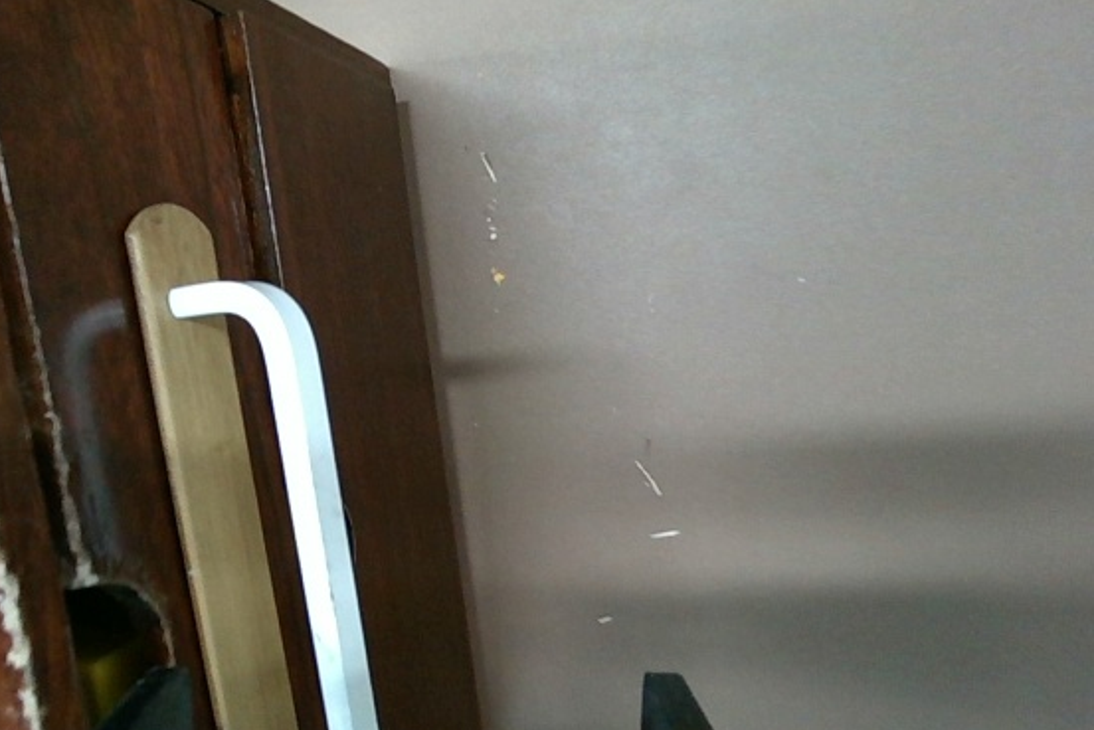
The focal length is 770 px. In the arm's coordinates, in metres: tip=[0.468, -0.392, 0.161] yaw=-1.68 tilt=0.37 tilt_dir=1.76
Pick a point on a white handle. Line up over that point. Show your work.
White handle: at (283, 327)
Going straight down, the gripper lands at: (582, 474)
Offset right in the image ~ -0.038 m
Offset up in the image ~ 0.075 m
Image right, in the arm's axes = (cos(yaw), sin(yaw)) = (cos(-1.68), sin(-1.68)) = (-0.109, -0.994)
Image up, in the arm's axes = (-sin(yaw), cos(yaw)) = (0.994, -0.109)
Move = offset right * image right + offset up * image up = -0.038 * (-0.109, -0.994) + 0.075 * (0.994, -0.109) = (0.079, 0.030) m
Target = tip + move = (0.468, -0.392) + (0.079, 0.030) = (0.547, -0.362) m
Distance to move = sqrt(0.079**2 + 0.030**2) = 0.085 m
Lined up to begin with (within 0.02 m)? 0.085 >= 0.02, so no
